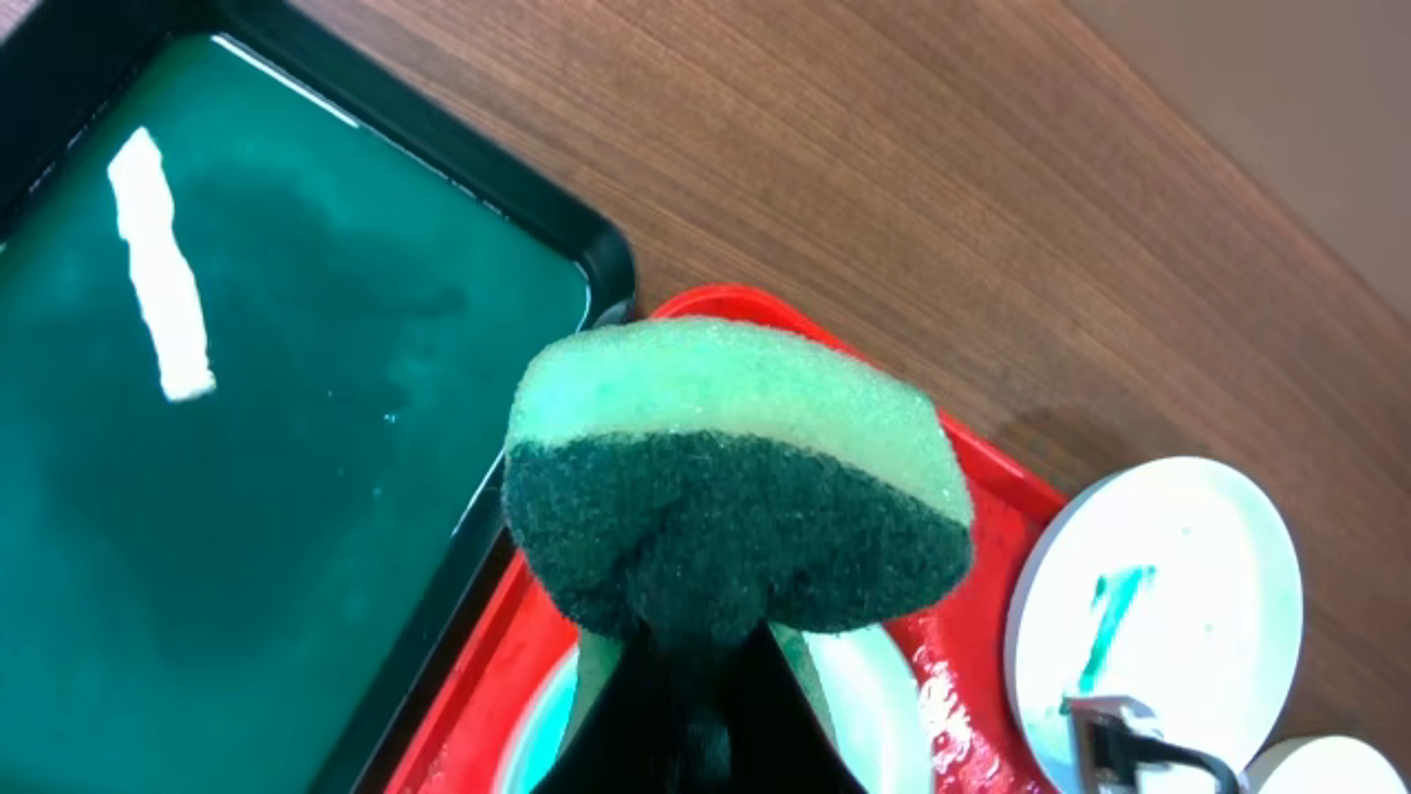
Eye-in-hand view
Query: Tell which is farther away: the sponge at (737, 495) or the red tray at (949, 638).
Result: the red tray
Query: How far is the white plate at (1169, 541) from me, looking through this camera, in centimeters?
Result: approx. 37.3 centimeters
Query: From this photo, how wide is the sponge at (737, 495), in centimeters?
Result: approx. 3.5 centimeters
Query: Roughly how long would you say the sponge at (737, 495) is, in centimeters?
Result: approx. 5.0 centimeters
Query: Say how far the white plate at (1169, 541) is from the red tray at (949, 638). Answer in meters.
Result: approx. 0.137 meters
